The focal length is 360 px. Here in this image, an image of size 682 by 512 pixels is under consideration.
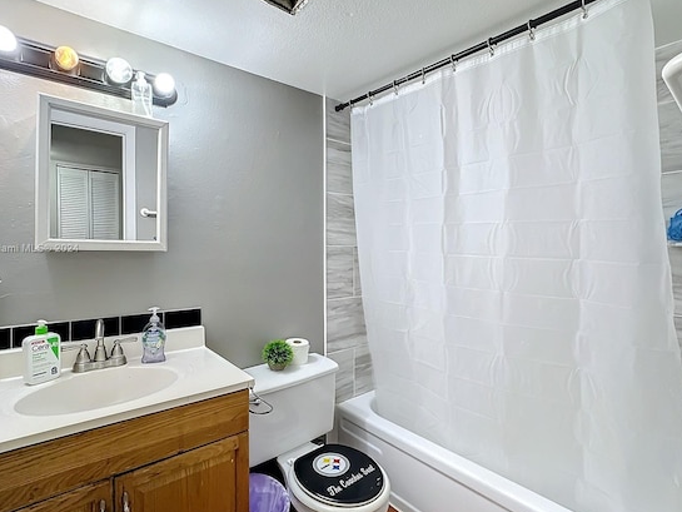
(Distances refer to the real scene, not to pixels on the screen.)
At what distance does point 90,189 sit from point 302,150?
1.01 m

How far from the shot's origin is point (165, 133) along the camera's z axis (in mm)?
1386

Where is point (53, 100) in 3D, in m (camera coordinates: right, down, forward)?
(-0.98, -0.53, 1.15)

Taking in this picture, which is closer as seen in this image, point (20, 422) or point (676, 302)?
point (20, 422)

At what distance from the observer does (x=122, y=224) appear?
131 cm

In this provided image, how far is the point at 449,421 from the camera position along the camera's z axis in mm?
1654

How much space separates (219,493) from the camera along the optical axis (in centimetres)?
111

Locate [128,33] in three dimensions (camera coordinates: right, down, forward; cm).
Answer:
(-85, -89, 136)

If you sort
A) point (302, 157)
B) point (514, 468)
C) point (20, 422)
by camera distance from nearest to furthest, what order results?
point (20, 422)
point (514, 468)
point (302, 157)

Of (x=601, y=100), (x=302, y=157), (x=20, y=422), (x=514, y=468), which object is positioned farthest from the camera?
(x=302, y=157)

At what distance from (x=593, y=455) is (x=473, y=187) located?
104cm

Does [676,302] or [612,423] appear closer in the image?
[612,423]

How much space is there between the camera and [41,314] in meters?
1.18

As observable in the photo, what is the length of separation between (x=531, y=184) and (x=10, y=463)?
5.63ft

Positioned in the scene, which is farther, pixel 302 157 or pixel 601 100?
pixel 302 157

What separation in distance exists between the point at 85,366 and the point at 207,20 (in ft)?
4.35

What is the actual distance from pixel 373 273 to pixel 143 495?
1328 millimetres

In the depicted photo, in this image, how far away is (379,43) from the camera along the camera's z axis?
1.50m

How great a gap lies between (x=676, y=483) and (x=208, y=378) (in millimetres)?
1476

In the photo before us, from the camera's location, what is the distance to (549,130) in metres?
1.30

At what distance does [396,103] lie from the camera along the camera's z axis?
5.88ft

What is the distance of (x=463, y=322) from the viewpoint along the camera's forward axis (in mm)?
1577

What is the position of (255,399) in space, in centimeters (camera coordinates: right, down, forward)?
(-35, 58, 144)
